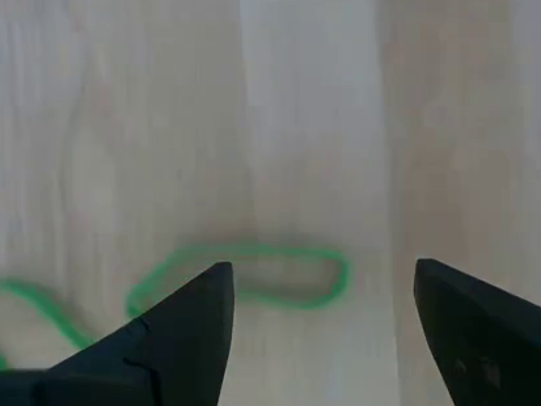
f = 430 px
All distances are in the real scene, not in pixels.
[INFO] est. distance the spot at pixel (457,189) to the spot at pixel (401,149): 2.4 cm
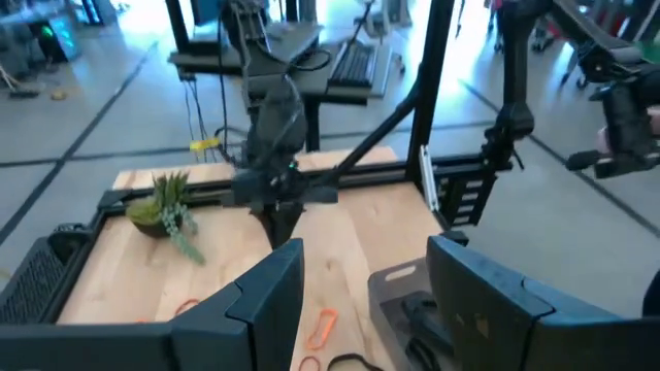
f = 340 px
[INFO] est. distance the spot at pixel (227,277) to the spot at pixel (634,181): 274.4 cm
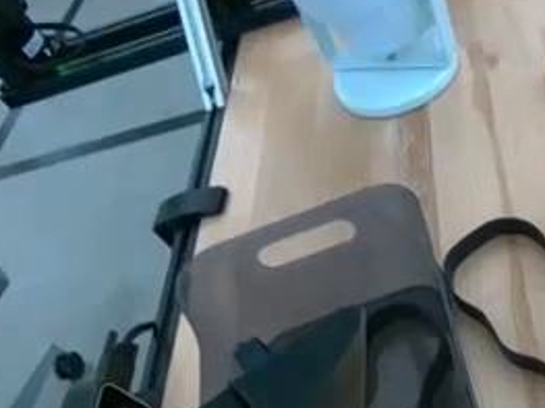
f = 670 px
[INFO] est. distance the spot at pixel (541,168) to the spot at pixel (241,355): 21.7 cm
